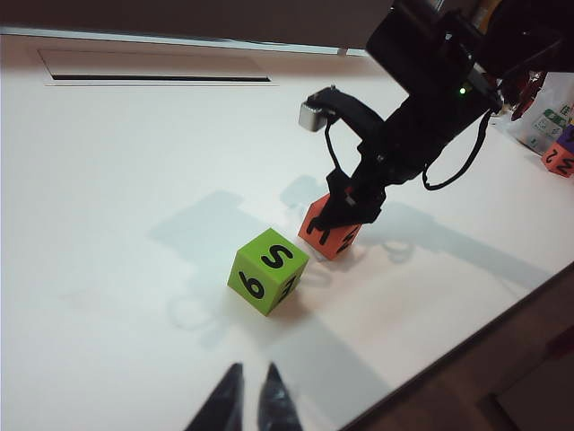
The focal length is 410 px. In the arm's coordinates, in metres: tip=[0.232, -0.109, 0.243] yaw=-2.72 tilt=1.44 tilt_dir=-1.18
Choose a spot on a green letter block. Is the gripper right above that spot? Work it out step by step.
Green letter block: pixel (267, 270)
Where the gripper would land: below the image
Error right in the image ≈ 0.024 m
Error up in the image ≈ 0.200 m
Image right, in the arm's axes = (cos(yaw), sin(yaw)) = (cos(-2.72), sin(-2.72)) = (-0.912, -0.409)
Image up, in the arm's axes = (-sin(yaw), cos(yaw)) = (0.409, -0.912)
Move = error right × image right + error up × image up = 0.024 × (-0.912, -0.409) + 0.200 × (0.409, -0.912) = (0.060, -0.192) m
Target = tip + move = (0.232, -0.109) + (0.060, -0.192) = (0.292, -0.301) m
Distance to move = √(0.060² + (-0.192)²) = 0.201 m
Lined up (within 0.02 m)? 0.201 ≥ 0.02, so no
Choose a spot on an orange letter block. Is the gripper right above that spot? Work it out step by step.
Orange letter block: pixel (329, 233)
Where the gripper would land: below the image
Error right in the image ≈ 0.091 m
Error up in the image ≈ 0.295 m
Image right, in the arm's axes = (cos(yaw), sin(yaw)) = (cos(-2.72), sin(-2.72)) = (-0.912, -0.409)
Image up, in the arm's axes = (-sin(yaw), cos(yaw)) = (0.409, -0.912)
Move = error right × image right + error up × image up = 0.091 × (-0.912, -0.409) + 0.295 × (0.409, -0.912) = (0.038, -0.306) m
Target = tip + move = (0.232, -0.109) + (0.038, -0.306) = (0.270, -0.415) m
Distance to move = √(0.038² + (-0.306)²) = 0.308 m
Lined up (within 0.02 m)? 0.308 ≥ 0.02, so no
